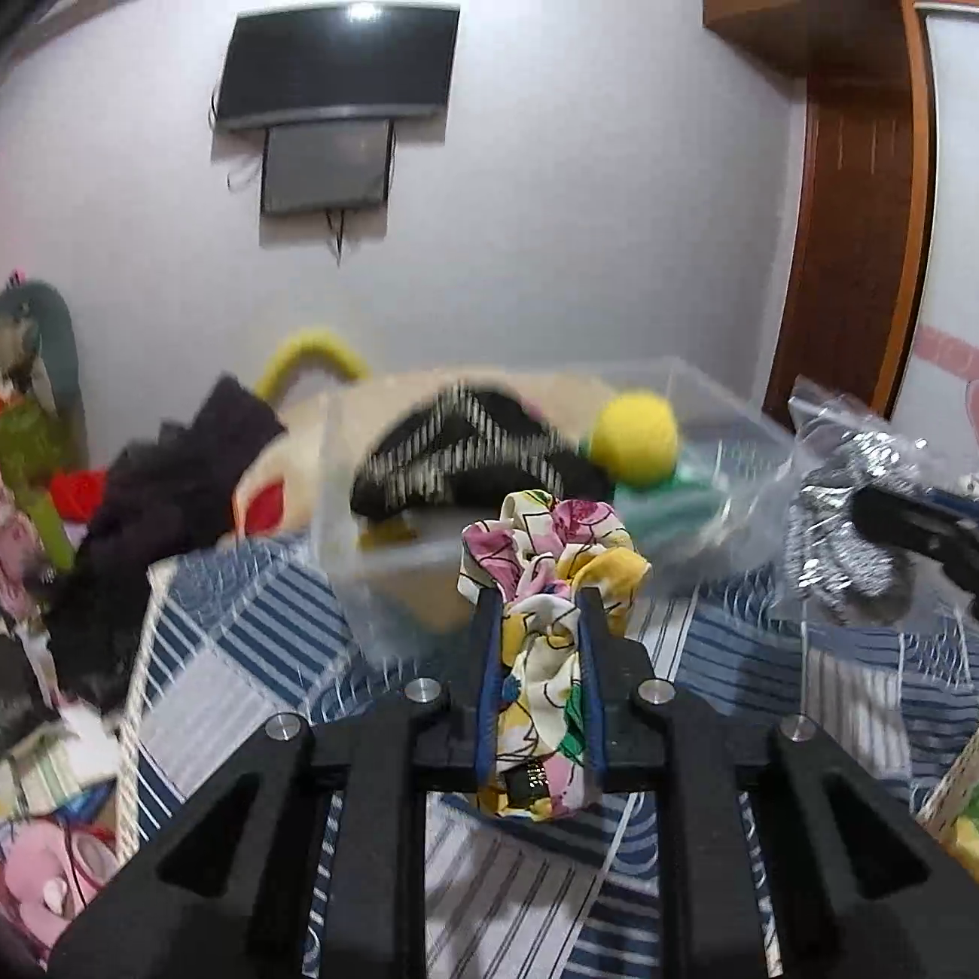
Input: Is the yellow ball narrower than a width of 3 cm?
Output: no
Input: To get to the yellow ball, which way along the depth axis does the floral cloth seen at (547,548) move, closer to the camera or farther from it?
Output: farther
